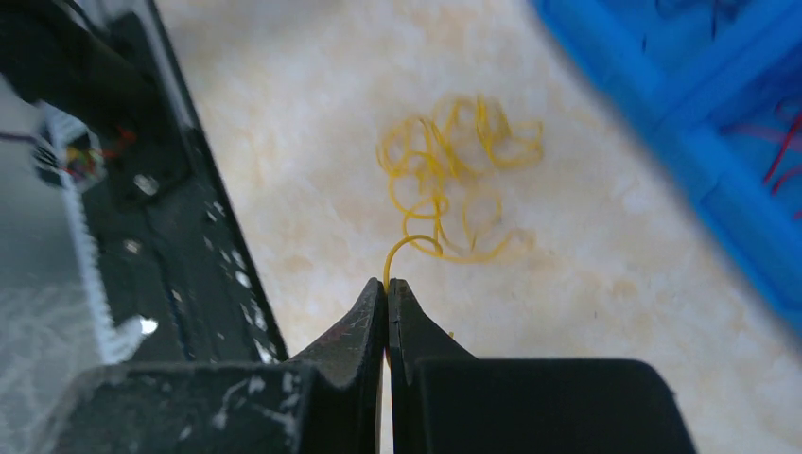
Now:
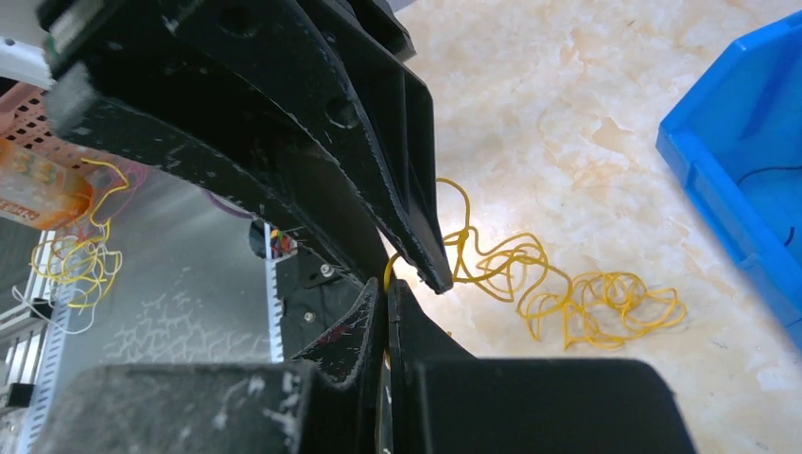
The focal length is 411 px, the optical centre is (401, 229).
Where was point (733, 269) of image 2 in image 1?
[594, 100]
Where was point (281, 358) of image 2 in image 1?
[104, 305]
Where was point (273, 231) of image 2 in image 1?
[71, 149]
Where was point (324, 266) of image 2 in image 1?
[138, 178]
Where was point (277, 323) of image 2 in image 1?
[93, 265]
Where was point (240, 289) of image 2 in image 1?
[34, 234]
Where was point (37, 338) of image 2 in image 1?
out of view
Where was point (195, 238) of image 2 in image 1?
out of view
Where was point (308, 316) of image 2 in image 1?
[133, 246]
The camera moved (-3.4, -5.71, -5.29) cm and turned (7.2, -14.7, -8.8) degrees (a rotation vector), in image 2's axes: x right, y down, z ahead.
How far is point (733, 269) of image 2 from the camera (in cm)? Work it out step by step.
Same point in image 1: (594, 100)
Lens distortion: small
With the camera's turn undone = (594, 100) rotated by (-7.2, 14.7, 8.8) degrees = (753, 181)
Shift in y = 181 - 269 = -88 px
Pixels from centre = 181 - 229 = -48 px
Depth = (focal length * move down - pixels from centre * move ahead) / shift = (411 * (-5.71) - (-48) * (-5.29)) / (-88) = (-2346.81 - 253.92) / (-88) = -2600.73 / (-88) = 29.6 cm
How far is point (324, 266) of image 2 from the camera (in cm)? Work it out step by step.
Same point in image 1: (138, 178)
Lens distortion: small
With the camera's turn undone = (138, 178) rotated by (-7.2, 14.7, 8.8) degrees = (275, 206)
Shift in y = 206 - 266 = -60 px
Pixels from centre = 206 - 229 = -23 px
Depth = (focal length * move down - pixels from centre * move ahead) / shift = (411 * (-5.71) - (-23) * (-5.29)) / (-60) = (-2346.81 - 121.67) / (-60) = -2468.48 / (-60) = 41.1 cm
